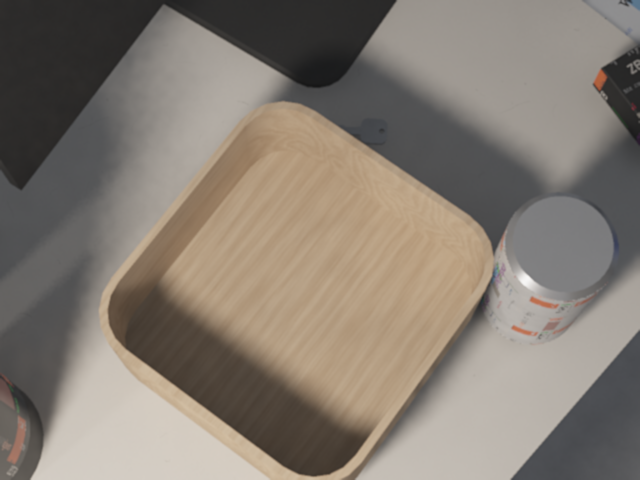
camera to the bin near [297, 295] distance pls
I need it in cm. roughly 82.2cm
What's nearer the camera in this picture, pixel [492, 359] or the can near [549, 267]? the can near [549, 267]
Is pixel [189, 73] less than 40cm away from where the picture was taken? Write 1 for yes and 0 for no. 0
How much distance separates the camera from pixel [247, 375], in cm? roughly 80.6cm
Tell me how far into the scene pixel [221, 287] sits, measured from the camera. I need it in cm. roughly 82.4cm
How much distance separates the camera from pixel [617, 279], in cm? roughly 82.9cm
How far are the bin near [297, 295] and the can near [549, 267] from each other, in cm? roughly 18.9cm
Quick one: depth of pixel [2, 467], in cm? roughly 72.0cm
